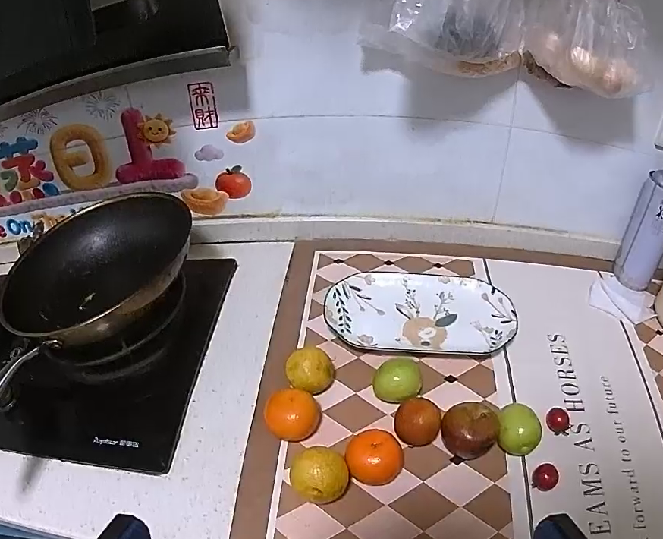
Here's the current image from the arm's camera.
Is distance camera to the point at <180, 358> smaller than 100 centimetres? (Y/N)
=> Y
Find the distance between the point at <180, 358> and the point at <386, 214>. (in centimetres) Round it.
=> 41 centimetres
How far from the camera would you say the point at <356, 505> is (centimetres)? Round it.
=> 45 centimetres
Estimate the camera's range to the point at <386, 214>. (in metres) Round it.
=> 0.80 metres
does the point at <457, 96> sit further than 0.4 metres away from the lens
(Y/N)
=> Y
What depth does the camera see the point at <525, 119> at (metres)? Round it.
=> 0.66 metres
